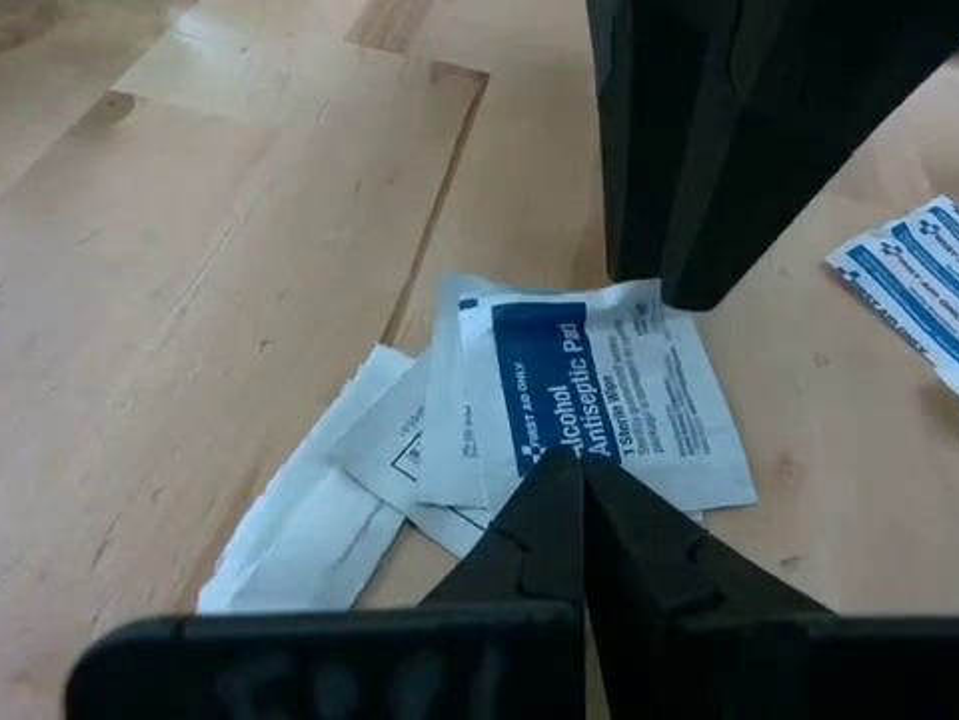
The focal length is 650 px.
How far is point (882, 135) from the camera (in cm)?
19.7
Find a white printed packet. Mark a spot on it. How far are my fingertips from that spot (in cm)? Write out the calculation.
Where the fingertips would meet: at (587, 478), depth ≈ 11.0 cm
White printed packet: at (590, 379), depth ≈ 12.6 cm
Ahead = object depth − fingertip depth = 12.6 − 11.0 = 1.6 cm
Right of the fingertips ≈ 0.2 cm
Down from the fingertips ≈ -1.6 cm
Straight-line distance = √(ahead² + right² + down²) = √(1.6² + 0.2² + (-1.6)²) = 2.3 cm
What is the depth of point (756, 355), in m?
0.138
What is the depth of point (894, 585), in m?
0.112
